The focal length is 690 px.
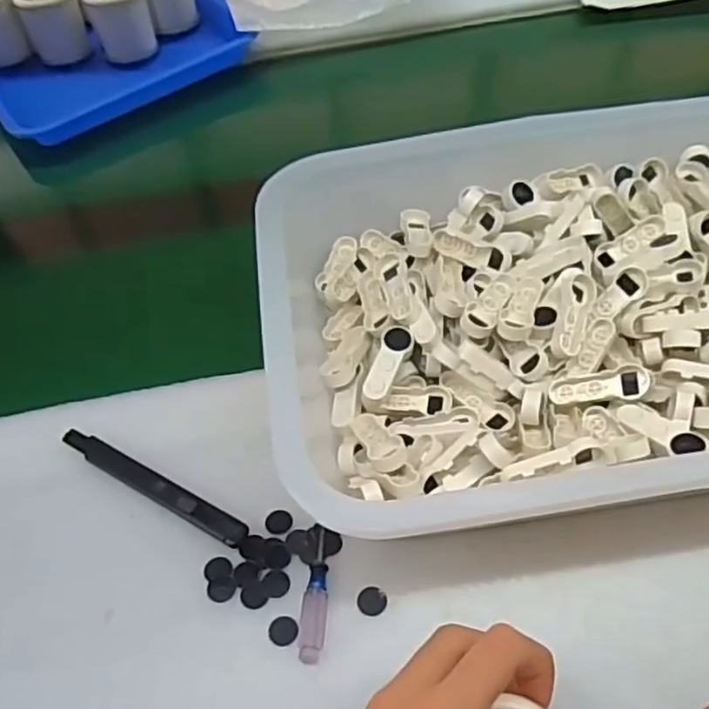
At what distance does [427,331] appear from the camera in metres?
0.40

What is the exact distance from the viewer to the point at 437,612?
1.122ft

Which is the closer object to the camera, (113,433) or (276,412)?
(276,412)

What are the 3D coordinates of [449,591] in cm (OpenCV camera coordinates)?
(4.9, 12.4, 34.8)

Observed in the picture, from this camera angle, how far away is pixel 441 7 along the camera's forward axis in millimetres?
715

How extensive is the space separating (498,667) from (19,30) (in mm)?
738

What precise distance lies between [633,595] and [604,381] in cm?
11.4

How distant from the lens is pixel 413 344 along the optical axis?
40.0 cm

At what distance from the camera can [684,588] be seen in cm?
34.4

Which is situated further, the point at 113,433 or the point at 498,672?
the point at 113,433

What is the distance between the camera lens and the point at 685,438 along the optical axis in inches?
13.40

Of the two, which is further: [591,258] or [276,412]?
[591,258]

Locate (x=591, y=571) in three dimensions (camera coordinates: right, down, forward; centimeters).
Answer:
(12.5, 11.5, 35.2)

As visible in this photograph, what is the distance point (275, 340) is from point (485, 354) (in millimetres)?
115

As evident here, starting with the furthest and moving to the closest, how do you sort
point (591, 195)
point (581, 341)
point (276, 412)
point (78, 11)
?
1. point (78, 11)
2. point (591, 195)
3. point (581, 341)
4. point (276, 412)

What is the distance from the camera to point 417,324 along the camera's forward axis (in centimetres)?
39.9

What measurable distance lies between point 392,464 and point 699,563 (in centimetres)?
17.0

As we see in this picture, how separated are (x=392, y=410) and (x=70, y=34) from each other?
0.56 metres

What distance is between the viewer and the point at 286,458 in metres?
0.31

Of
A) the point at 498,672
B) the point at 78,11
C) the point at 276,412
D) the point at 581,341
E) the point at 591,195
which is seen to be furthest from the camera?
the point at 78,11

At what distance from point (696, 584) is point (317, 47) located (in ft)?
1.99

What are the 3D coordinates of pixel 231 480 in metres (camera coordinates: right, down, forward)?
(-0.072, 0.076, 0.402)

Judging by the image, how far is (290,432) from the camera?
0.33 m
